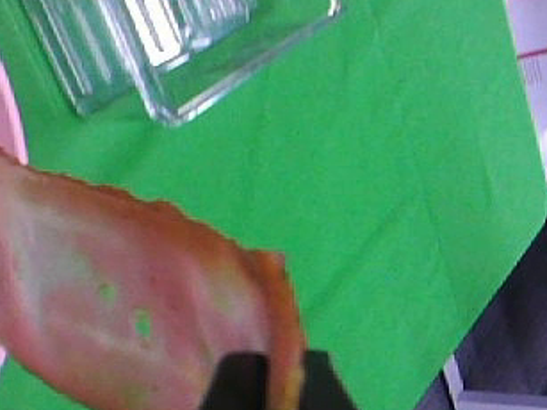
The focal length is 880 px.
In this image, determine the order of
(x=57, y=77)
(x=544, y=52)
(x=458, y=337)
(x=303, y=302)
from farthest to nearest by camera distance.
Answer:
(x=544, y=52) > (x=458, y=337) > (x=303, y=302) > (x=57, y=77)

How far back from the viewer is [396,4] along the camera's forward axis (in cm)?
52.0

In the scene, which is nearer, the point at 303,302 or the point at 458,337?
the point at 303,302

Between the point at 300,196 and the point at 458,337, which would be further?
the point at 458,337

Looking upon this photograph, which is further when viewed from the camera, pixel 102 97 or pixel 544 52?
pixel 544 52

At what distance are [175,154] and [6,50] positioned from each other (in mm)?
84

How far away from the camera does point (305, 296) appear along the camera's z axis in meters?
0.42

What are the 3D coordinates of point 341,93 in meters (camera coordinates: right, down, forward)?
(0.036, -0.059, 0.463)

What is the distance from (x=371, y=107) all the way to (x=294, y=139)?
78 millimetres

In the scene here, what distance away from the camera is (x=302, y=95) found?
43.3 cm

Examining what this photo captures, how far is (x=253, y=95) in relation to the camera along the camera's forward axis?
40.4 centimetres

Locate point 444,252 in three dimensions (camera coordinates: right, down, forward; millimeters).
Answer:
(105, 29, 541)

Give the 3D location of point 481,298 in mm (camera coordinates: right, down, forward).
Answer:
(136, 61, 576)

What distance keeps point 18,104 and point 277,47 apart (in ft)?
0.34

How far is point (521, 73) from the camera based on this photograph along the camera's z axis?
2.183 ft

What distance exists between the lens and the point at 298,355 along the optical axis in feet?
0.37

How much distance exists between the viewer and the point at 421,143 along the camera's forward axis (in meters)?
0.53

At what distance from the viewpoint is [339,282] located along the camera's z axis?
1.462 ft

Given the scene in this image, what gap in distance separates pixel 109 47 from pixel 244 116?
4.05 inches

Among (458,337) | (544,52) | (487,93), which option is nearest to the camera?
(458,337)

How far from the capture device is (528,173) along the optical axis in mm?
659

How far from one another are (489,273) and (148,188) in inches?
12.44

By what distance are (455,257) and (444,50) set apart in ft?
0.44
